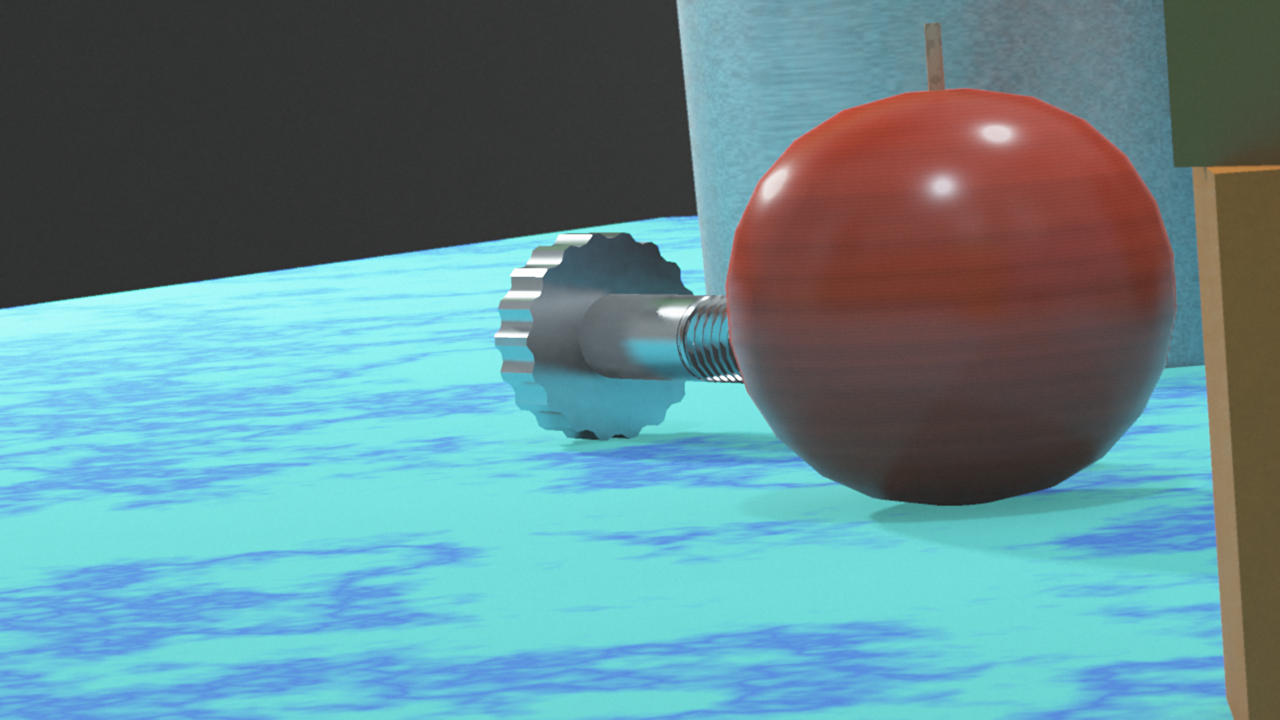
distant one of point (1107, 222), point (926, 14) - point (926, 14)
distant one of point (1017, 244), the bolt at (607, 336) - the bolt at (607, 336)
distant one of point (1134, 246), point (1151, 114) - point (1151, 114)
distant one of point (399, 194), point (701, 330) - point (399, 194)
